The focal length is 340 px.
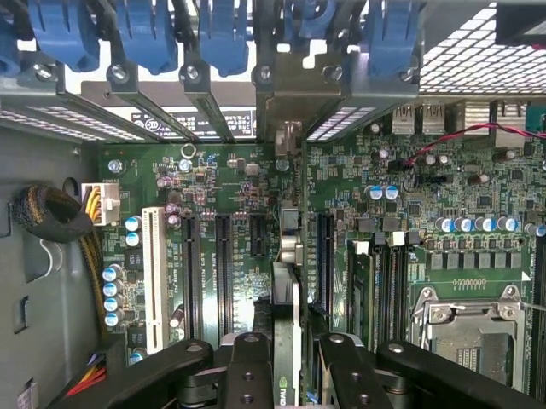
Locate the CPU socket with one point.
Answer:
(465,332)

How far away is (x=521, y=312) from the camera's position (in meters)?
0.215

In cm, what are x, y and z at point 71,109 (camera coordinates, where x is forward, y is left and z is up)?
(11.0, 6.7, 3.3)

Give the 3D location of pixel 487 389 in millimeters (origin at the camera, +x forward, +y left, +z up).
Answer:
(80, -52, -44)

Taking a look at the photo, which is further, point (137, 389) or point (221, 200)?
point (221, 200)

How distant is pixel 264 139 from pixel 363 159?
0.062 meters

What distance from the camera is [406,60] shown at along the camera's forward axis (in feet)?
0.283

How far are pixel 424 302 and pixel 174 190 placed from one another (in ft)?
0.525

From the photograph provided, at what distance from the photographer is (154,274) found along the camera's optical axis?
0.195 meters

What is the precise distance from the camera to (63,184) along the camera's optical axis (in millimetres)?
176

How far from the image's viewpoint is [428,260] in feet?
0.694

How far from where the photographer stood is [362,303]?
0.210m

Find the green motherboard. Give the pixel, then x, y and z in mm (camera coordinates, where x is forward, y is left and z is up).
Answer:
(212, 170), at (202, 36, 23)

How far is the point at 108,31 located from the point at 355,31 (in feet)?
0.215

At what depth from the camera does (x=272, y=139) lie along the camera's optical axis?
192mm

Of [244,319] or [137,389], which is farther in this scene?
[244,319]

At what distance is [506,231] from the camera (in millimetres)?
213

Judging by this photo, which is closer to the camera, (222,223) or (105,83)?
(105,83)

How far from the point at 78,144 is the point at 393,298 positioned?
0.687 ft

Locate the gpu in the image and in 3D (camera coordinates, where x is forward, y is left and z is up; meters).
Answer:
(287, 299), at (0.142, -0.007, -0.039)
